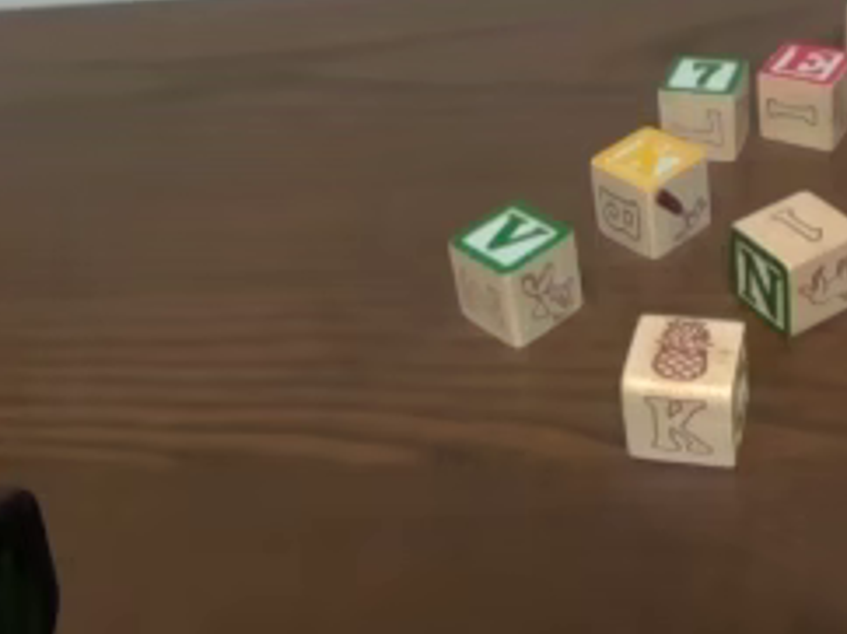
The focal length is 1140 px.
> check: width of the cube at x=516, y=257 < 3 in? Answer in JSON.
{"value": true}
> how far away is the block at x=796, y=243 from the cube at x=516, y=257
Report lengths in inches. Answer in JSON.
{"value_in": 3.4}
